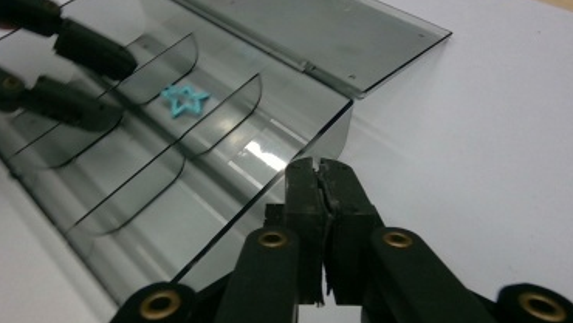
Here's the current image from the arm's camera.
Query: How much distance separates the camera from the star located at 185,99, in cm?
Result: I'd say 21.3 centimeters.
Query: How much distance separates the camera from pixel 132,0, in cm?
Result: I'd say 23.2 centimeters.
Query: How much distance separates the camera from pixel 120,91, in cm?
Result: I'd say 20.7 centimeters.
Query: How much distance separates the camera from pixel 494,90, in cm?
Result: I'd say 20.9 centimeters.
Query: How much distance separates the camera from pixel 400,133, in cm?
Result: I'd say 19.6 centimeters.
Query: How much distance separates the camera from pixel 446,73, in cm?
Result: I'd say 21.9 centimeters.
